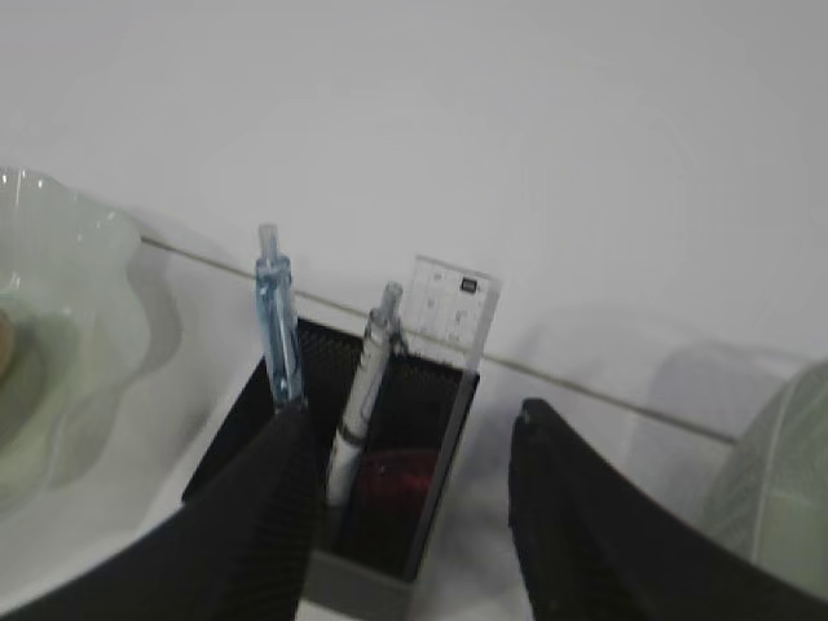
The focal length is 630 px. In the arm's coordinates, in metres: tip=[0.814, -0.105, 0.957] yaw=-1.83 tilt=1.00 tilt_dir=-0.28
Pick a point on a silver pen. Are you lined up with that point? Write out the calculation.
Silver pen: pixel (383, 320)
Where the gripper would land if lowered vertically: (389, 569)
Error right in the image ≈ -0.005 m
Error up in the image ≈ 0.059 m
Image right, in the arm's axes = (cos(yaw), sin(yaw)) = (cos(-1.83), sin(-1.83)) = (-0.256, -0.967)
Image up, in the arm's axes = (-sin(yaw), cos(yaw)) = (0.967, -0.256)
Move = error right * image right + error up * image up = -0.005 * (-0.256, -0.967) + 0.059 * (0.967, -0.256) = (0.058, -0.010) m
Target = tip + move = (0.814, -0.105) + (0.058, -0.010) = (0.872, -0.115) m
Length of the move = sqrt(0.058^2 + (-0.010)^2) = 0.059 m
Lined up (within 0.02 m)? 0.059 >= 0.02, so no
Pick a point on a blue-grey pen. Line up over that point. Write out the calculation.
Blue-grey pen: pixel (274, 281)
Where the gripper would land if lowered vertically: (389, 569)
Error right in the image ≈ -0.039 m
Error up in the image ≈ 0.065 m
Image right, in the arm's axes = (cos(yaw), sin(yaw)) = (cos(-1.83), sin(-1.83)) = (-0.256, -0.967)
Image up, in the arm's axes = (-sin(yaw), cos(yaw)) = (0.967, -0.256)
Move = error right * image right + error up * image up = -0.039 * (-0.256, -0.967) + 0.065 * (0.967, -0.256) = (0.073, 0.021) m
Target = tip + move = (0.814, -0.105) + (0.073, 0.021) = (0.887, -0.084) m
Length of the move = sqrt(0.073^2 + 0.021^2) = 0.076 m
Lined up already (within 0.02 m)? 0.076 >= 0.02, so no
